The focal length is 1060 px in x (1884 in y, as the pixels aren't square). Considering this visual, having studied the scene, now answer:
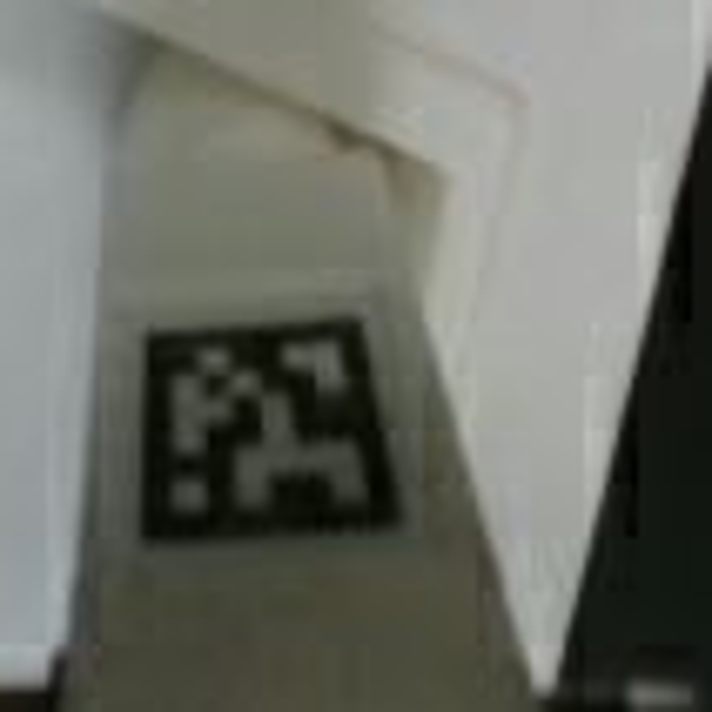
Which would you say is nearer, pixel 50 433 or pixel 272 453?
pixel 272 453

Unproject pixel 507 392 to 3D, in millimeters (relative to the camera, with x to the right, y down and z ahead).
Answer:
(18, 2, 134)

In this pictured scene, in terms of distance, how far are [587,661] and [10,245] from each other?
100 millimetres

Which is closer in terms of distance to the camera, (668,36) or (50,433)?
(668,36)

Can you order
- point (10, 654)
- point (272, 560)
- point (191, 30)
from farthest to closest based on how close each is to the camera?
point (10, 654) > point (191, 30) > point (272, 560)

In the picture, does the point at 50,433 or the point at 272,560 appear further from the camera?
the point at 50,433

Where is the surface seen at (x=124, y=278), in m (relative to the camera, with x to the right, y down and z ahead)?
(-0.020, -0.004, 0.090)

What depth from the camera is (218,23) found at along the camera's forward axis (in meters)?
0.117

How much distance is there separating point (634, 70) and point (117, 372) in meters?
0.071

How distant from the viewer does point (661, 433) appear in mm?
175

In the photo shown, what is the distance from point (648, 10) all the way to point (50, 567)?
9.6cm

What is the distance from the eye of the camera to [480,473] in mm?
136

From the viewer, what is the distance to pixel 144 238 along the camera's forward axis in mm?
94

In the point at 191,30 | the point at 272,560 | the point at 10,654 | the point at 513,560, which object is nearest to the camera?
the point at 272,560

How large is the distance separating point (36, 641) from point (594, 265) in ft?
0.291

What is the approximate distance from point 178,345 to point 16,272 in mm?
71

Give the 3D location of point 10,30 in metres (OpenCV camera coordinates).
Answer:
(-0.047, -0.025, 0.139)

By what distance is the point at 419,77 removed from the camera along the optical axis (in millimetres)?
123

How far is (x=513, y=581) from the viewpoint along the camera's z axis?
0.140 m

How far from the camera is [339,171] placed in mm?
120

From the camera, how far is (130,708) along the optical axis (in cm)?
6.4

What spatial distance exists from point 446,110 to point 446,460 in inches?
1.95

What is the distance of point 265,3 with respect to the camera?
0.117 meters
